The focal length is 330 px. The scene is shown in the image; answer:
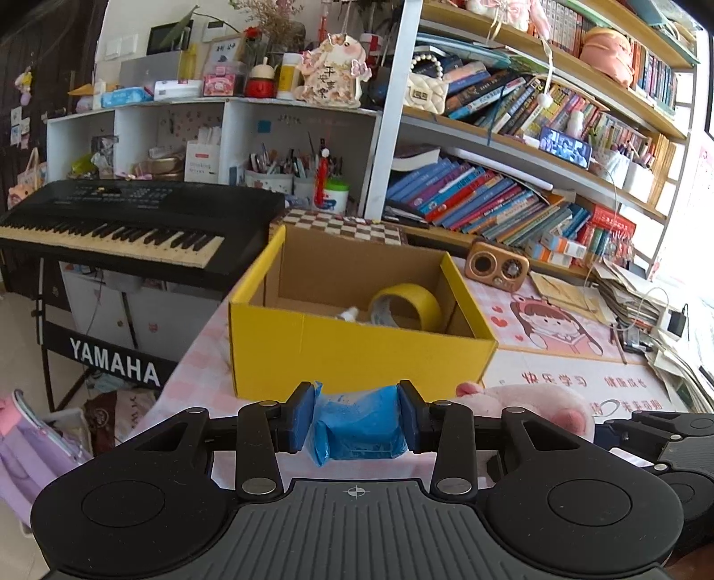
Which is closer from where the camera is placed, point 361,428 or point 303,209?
point 361,428

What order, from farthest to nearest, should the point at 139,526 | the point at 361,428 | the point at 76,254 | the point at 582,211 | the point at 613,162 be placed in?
the point at 582,211 > the point at 613,162 > the point at 76,254 > the point at 361,428 > the point at 139,526

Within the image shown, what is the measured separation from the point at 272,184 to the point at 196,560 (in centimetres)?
95.3

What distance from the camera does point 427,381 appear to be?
306mm

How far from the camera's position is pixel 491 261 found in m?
0.671

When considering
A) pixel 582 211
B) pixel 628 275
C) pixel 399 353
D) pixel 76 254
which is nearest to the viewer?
pixel 399 353

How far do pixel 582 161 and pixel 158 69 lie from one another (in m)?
1.330

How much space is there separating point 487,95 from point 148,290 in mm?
1180

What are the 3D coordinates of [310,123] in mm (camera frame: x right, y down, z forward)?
(-148, -576, 920)

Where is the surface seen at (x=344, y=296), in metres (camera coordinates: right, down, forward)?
(-0.021, -0.018, 0.500)

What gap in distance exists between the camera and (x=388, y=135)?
2.227ft

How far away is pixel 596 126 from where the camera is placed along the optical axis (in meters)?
0.657

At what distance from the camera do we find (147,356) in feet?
2.668

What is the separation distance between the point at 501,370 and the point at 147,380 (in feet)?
3.036

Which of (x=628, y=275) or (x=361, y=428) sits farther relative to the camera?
(x=628, y=275)

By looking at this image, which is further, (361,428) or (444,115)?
(444,115)

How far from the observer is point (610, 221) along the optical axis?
82.2 centimetres

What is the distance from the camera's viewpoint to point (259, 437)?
78 millimetres

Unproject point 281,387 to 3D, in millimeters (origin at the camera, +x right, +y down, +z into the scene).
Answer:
(-75, 77, 313)

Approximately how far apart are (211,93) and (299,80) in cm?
25.1

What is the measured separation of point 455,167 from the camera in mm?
789

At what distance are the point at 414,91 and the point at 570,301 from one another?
0.625 meters

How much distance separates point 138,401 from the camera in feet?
3.047
